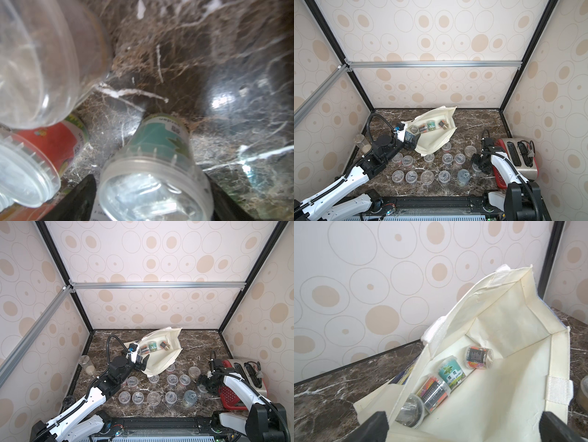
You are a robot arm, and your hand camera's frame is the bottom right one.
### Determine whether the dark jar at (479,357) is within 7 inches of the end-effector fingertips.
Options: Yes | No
No

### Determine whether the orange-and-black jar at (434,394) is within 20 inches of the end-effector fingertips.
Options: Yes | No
Yes

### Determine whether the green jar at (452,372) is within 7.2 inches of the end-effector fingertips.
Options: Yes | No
No

